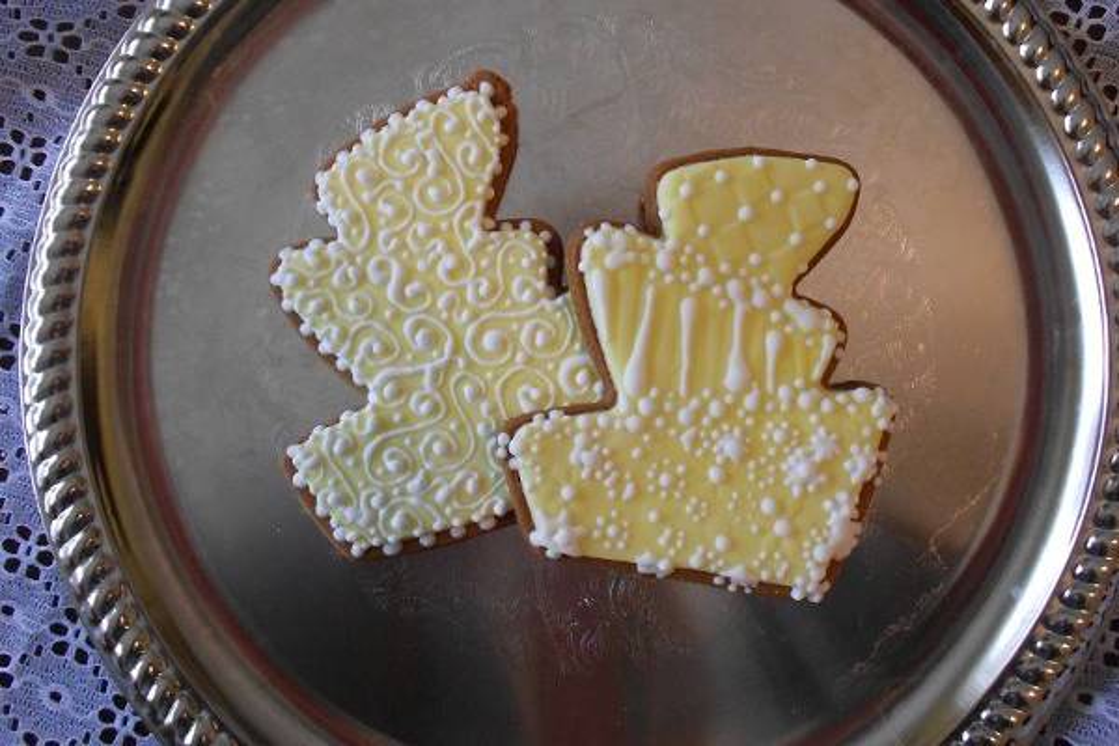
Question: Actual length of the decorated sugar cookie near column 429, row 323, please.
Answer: 96 mm

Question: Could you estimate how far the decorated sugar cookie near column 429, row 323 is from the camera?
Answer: 350 mm

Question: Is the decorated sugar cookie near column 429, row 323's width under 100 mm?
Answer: yes

